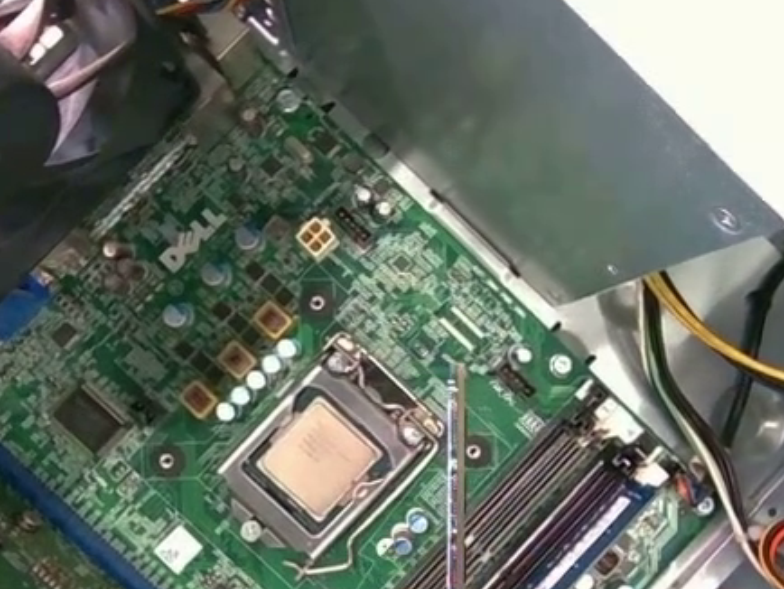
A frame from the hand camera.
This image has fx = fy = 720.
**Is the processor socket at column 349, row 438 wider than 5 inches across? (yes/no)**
No

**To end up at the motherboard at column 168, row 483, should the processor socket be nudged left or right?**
Left

